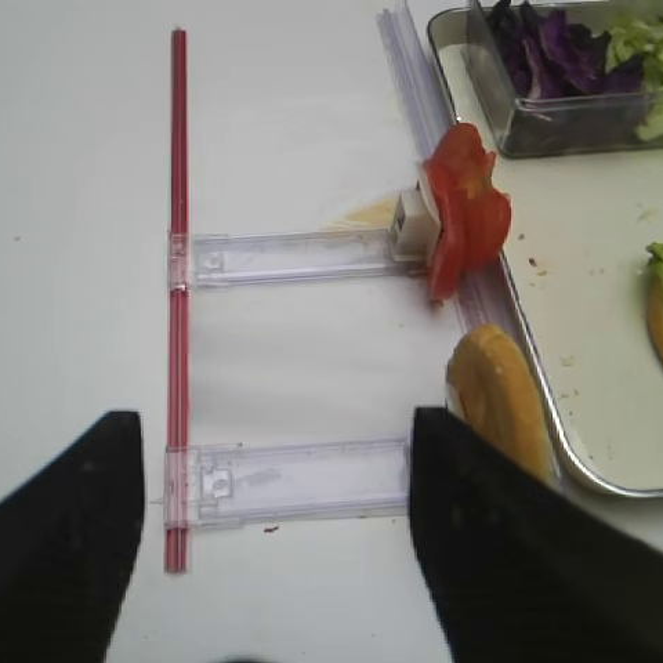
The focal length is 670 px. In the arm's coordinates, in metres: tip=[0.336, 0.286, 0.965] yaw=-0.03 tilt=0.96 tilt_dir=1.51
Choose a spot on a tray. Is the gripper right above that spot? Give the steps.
Tray: at (629, 431)
Spot straight below the gripper: (259, 605)
Error right in the picture: about 0.152 m
Error up in the picture: about 0.065 m
Picture right, in the arm's axes = (cos(yaw), sin(yaw)) = (cos(-0.03), sin(-0.03)) = (1.000, -0.030)
Picture up, in the arm's axes = (-sin(yaw), cos(yaw)) = (0.030, 1.000)
Move = error right * picture right + error up * picture up = 0.152 * (1.000, -0.030) + 0.065 * (0.030, 1.000) = (0.154, 0.060) m
New position = tip + move = (0.336, 0.286) + (0.154, 0.060) = (0.490, 0.346) m
Length of the move = sqrt(0.154^2 + 0.060^2) = 0.165 m
Lined up (within 0.02 m)? 0.165 >= 0.02, so no
